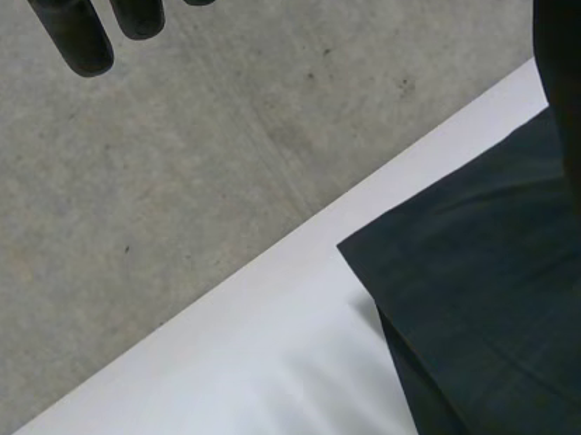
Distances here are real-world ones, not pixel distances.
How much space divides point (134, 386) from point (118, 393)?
0.019 meters

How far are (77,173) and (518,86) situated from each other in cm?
57.2

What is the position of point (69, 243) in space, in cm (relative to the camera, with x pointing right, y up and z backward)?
(-25.2, -2.9, -63.4)

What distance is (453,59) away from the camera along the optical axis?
0.758 meters

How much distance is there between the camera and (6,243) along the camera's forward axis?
615 mm

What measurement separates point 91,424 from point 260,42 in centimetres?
46.3

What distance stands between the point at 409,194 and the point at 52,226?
0.403m

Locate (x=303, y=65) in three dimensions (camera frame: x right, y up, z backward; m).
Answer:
(0.017, 0.194, -0.695)

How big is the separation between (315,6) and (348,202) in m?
0.254

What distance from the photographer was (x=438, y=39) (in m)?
0.748

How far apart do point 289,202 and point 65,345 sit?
0.314m

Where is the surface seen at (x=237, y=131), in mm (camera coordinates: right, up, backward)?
(-64, 107, -679)

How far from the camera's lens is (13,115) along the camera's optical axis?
604 millimetres

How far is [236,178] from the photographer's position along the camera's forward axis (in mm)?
684

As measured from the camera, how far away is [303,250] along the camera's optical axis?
0.635 m

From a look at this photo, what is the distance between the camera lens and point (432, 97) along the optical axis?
0.754 metres

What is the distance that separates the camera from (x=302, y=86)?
2.287 feet

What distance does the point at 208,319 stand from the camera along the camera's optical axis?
60.5 cm
